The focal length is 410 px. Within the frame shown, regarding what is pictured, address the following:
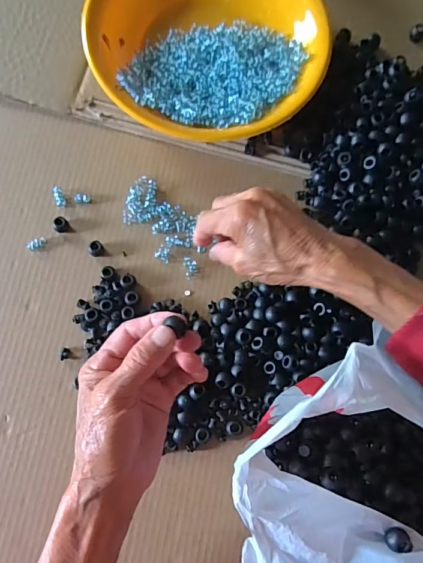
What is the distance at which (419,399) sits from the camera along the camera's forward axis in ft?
0.984

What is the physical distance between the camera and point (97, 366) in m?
0.266

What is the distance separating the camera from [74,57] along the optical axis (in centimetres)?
47.3

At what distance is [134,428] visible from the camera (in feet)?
0.810

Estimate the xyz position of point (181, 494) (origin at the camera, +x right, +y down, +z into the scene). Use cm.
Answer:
(-2.7, 19.4, 35.1)

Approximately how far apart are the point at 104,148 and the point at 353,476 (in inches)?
15.33

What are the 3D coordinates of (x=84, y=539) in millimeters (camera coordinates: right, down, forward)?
(-81, 164, 238)

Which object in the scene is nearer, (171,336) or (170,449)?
(171,336)

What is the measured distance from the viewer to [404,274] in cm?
30.6

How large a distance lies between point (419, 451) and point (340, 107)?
34.0 cm

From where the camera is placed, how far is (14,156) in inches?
17.20

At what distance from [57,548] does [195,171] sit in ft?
1.195

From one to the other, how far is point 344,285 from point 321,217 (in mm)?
159

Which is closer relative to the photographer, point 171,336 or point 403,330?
point 171,336

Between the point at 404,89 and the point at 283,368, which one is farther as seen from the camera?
the point at 404,89

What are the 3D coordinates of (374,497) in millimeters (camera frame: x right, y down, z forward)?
(118, 156, 285)

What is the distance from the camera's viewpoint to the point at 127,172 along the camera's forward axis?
0.446 m

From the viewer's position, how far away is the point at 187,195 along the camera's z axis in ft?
1.459

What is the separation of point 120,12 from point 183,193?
0.653ft

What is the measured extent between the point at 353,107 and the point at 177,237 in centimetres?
22.5

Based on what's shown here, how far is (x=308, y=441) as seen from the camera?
0.985 ft

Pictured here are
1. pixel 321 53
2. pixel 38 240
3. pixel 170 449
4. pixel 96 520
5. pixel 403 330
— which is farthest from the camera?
pixel 321 53

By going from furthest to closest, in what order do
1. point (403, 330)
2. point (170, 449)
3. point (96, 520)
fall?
point (170, 449) → point (403, 330) → point (96, 520)
